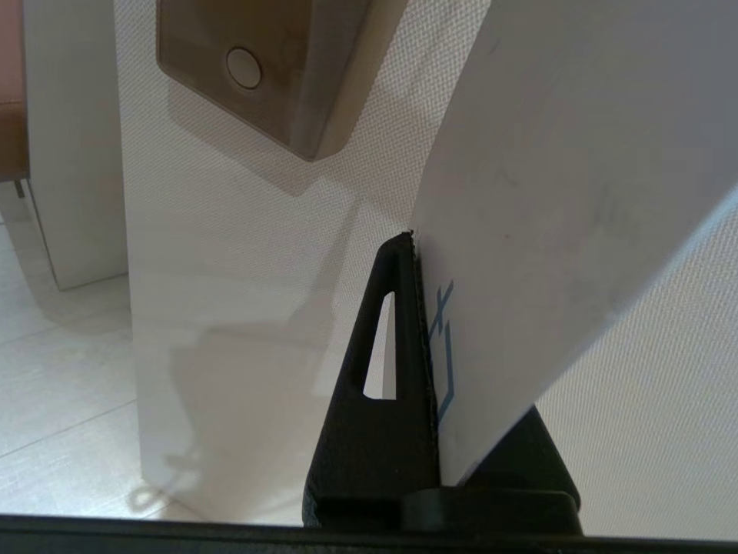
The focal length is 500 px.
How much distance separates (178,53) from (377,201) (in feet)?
0.304

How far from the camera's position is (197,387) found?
1.418 ft

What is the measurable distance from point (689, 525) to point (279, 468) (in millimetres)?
346

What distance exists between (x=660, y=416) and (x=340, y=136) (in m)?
0.165

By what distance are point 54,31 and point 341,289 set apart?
0.607 metres

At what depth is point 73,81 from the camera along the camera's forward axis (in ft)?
2.216

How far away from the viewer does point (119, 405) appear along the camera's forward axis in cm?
91.5

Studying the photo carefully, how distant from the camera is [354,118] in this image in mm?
186

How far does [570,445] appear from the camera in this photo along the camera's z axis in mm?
236

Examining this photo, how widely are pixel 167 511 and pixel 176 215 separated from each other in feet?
2.364

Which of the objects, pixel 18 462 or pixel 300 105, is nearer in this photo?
pixel 300 105

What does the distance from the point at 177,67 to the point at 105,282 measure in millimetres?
979

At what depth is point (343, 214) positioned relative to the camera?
22.0cm

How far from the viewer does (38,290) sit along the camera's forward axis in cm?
97.7

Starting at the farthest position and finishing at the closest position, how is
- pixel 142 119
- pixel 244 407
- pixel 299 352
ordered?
pixel 244 407 > pixel 299 352 > pixel 142 119

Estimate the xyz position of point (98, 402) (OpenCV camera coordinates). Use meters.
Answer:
(-0.495, 0.228, 0.904)

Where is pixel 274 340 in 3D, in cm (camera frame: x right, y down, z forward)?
(-6.1, 4.0, 31.7)

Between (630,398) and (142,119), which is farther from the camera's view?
(142,119)

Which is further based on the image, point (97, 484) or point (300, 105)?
point (97, 484)

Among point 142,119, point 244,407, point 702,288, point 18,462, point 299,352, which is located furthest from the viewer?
point 18,462

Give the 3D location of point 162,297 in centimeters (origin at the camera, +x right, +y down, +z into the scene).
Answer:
(-14.6, 1.4, 35.1)

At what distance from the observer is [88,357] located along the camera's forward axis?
942 millimetres

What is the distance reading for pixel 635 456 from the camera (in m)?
0.219
